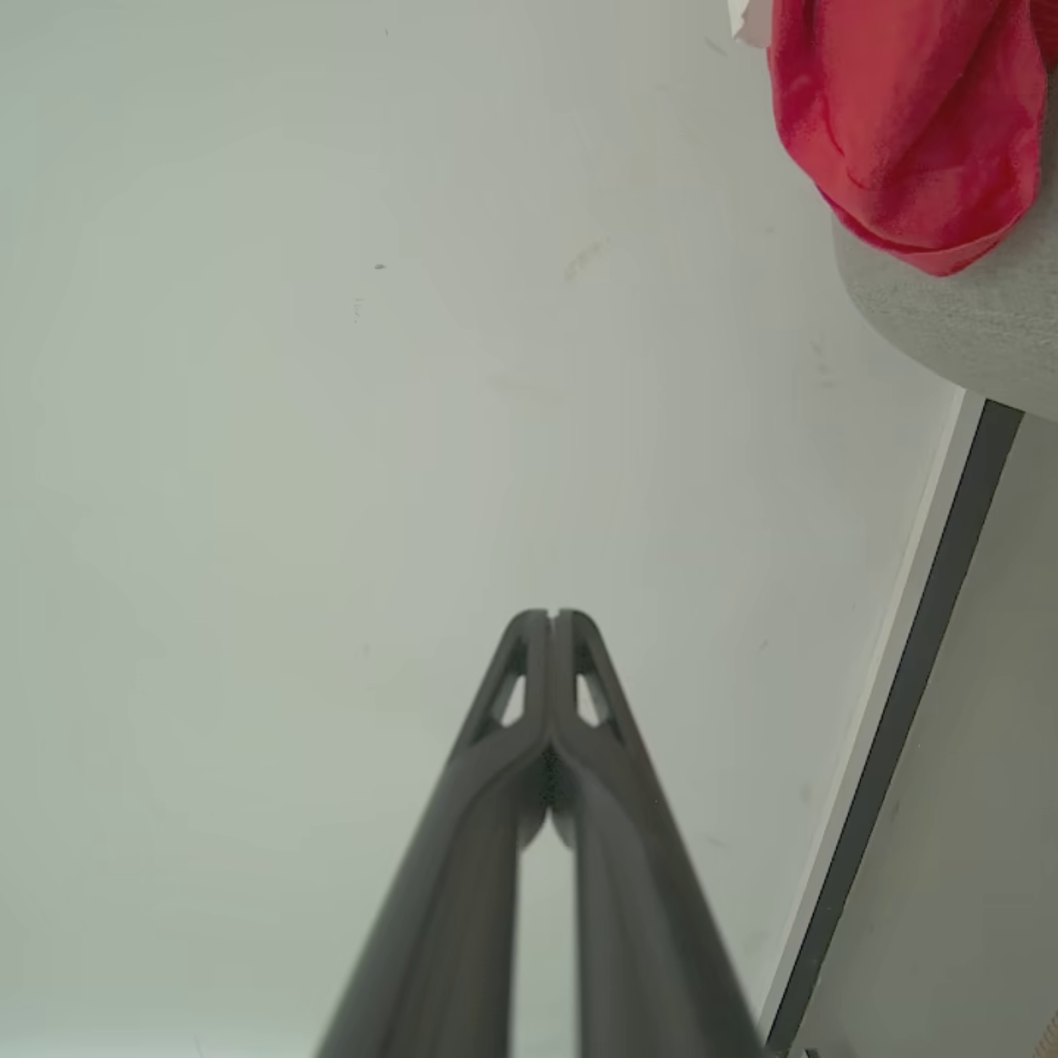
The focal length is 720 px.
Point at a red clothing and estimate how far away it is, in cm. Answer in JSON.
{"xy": [905, 75], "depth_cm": 19.0}
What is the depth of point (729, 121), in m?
0.558
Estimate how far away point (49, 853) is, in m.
0.794
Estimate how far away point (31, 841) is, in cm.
78.6
